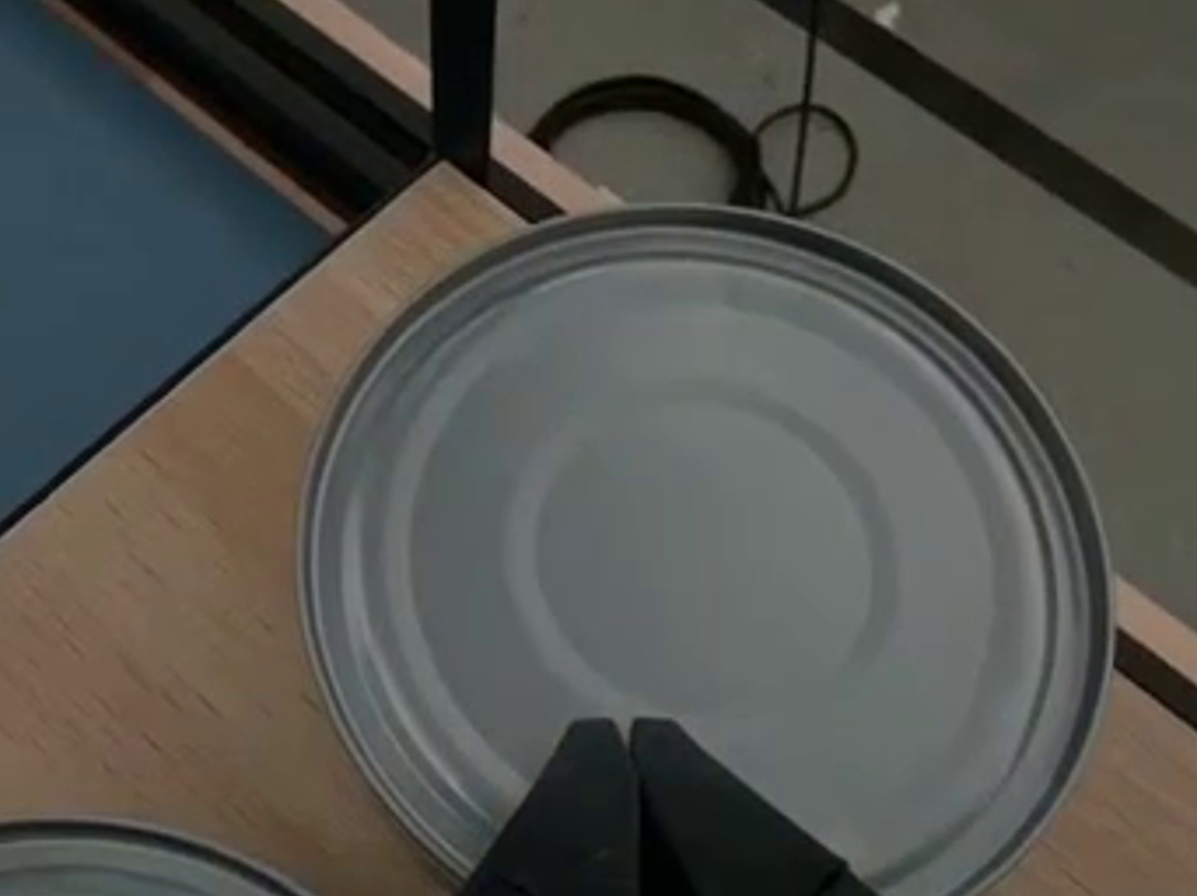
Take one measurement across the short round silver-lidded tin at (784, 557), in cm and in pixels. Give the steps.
Actual span ≈ 8.5 cm
Edge pixels: (307, 511), (1111, 590)
Span in the image = √((1111 - 307)² + (590 - 511)²) = 808 px
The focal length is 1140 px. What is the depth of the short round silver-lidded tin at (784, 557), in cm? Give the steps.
Depth = focal length × actual span / span in the image = 1140 × 8.5 / 808 = 12.0 cm
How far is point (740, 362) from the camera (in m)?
0.124
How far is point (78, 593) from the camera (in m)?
0.146
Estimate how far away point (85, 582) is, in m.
0.146
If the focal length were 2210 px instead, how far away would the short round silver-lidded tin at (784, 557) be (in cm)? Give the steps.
Depth = focal length × actual span / span in the image = 2210 × 8.5 / 808 = 23.2 cm
